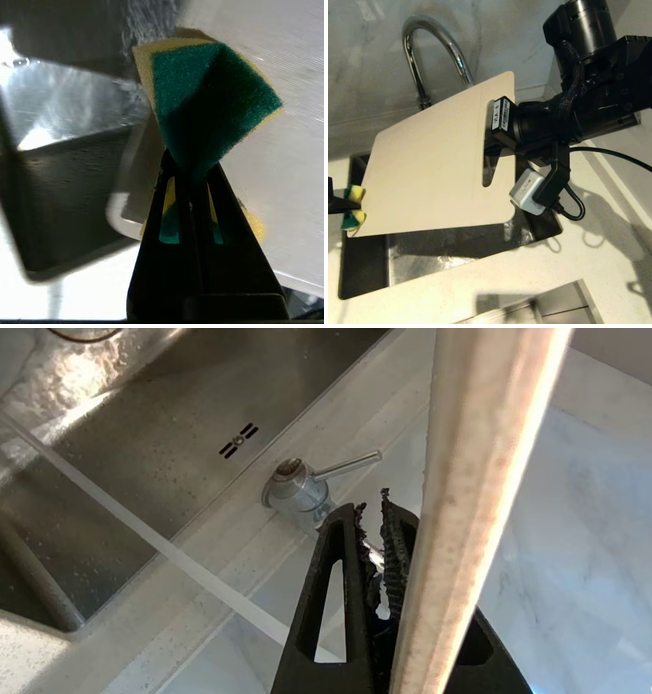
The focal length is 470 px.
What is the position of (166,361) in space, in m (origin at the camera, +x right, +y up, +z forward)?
(-0.187, 0.174, 0.567)

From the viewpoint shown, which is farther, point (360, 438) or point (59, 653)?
point (360, 438)

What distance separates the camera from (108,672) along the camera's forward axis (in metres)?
0.49

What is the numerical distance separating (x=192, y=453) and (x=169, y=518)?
7.8cm

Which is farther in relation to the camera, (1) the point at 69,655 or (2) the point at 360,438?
(2) the point at 360,438

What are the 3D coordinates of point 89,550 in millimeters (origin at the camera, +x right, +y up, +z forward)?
(-244, -41, 489)

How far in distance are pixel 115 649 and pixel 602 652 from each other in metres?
0.51

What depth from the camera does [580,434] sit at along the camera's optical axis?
596 mm

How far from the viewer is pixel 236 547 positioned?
54.6cm

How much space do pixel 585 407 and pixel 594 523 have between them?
0.16m

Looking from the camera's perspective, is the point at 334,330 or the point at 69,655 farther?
the point at 334,330

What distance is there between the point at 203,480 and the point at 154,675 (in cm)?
22.1

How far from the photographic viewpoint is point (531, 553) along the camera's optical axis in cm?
53.9

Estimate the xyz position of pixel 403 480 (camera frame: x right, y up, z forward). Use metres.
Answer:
(0.096, 0.038, 0.597)

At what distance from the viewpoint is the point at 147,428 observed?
0.54 metres

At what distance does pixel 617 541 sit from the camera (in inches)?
21.02

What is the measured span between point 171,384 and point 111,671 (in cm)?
32.8

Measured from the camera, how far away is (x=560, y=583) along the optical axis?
0.52 metres

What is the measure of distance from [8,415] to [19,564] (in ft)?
0.49

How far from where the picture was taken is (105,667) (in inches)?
19.21

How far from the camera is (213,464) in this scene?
0.52 meters
